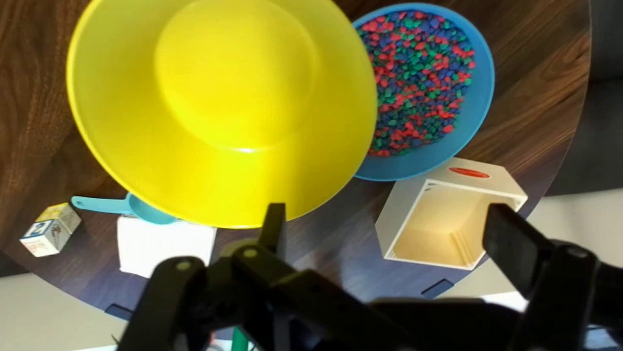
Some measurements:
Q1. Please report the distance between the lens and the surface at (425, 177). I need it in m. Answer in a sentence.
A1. The camera is 0.409 m from the surface at (425, 177).

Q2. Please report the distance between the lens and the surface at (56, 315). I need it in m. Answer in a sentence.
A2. The camera is 0.980 m from the surface at (56, 315).

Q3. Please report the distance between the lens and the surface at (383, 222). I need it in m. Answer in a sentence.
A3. The camera is 0.501 m from the surface at (383, 222).

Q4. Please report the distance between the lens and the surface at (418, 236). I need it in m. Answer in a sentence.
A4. The camera is 0.526 m from the surface at (418, 236).

